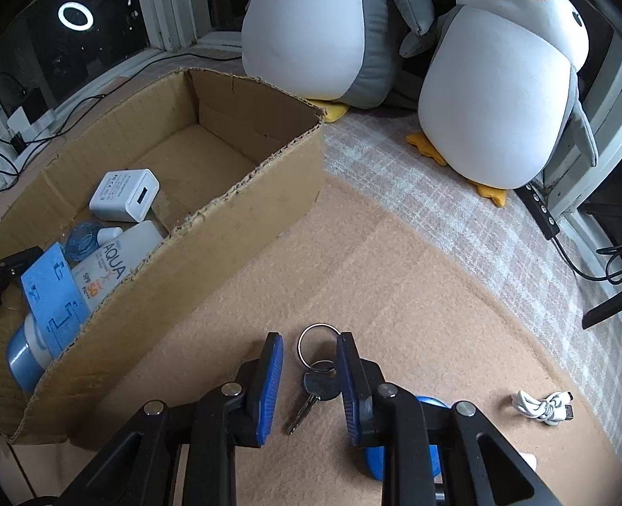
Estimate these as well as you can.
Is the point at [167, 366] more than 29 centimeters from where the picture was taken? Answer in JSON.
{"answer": false}

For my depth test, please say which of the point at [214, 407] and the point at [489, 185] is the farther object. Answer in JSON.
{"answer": "point at [489, 185]"}

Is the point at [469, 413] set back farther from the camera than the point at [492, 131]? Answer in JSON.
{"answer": false}

